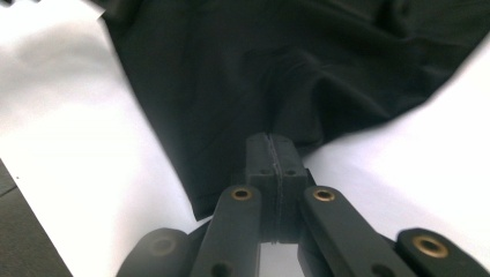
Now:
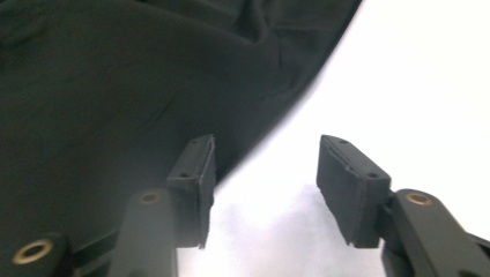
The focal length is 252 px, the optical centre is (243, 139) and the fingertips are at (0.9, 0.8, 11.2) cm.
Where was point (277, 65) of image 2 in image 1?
[415, 70]
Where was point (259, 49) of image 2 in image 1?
[403, 46]
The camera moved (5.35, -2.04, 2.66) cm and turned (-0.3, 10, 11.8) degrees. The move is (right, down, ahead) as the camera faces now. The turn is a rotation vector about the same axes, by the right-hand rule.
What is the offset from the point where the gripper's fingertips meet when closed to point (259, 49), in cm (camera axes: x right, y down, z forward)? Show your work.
Same point in image 1: (403, 46)
Lens distortion: small
With the camera's turn undone = (403, 46) rotated by (0.3, -10, -11.8) degrees = (328, 28)
Parallax in x = 328 - 259 = 69 px
Pixels from centre = 328 - 243 = 85 px
Depth = (focal length * move right - pixels from centre * move ahead) / parallax = (252 * 5.35 - 85 * 2.66) / 69 = (1348.2 - 226.1) / 69 = 1122.1 / 69 = 16.3 cm
Right of the camera = (x - centre x) * depth / focal length = (259 - 243) * 16.3 / 252 = 1.0 cm
Down from the camera = (y - centre y) * depth / focal length = (49 - 139) * 16.3 / 252 = -5.8 cm
Offset = (right, down, depth) - fingertips = (1.0, -5.8, 16.3) - (0.9, 0.8, 11.2) = (0.1, -6.6, 5.1) cm
Between the fingers? no
